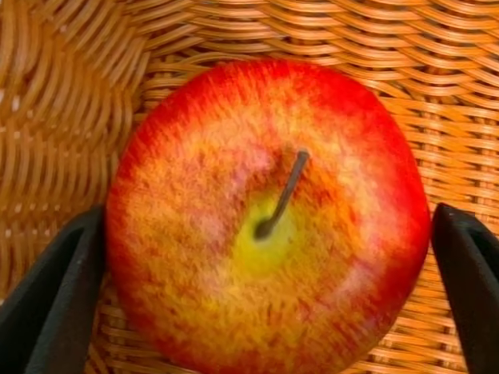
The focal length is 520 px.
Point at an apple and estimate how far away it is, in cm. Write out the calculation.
Pixel: (267, 207)
Edges: (105, 222), (429, 222)
Span in pixels = 429 − 105 = 324 px
Actual span ≈ 7.1 cm
Distance from the camera = focal length × actual span / span in pixels = 520 × 7.1 / 324 = 11.4 cm
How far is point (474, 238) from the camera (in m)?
0.107
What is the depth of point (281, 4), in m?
0.156
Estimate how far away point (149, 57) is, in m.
0.178
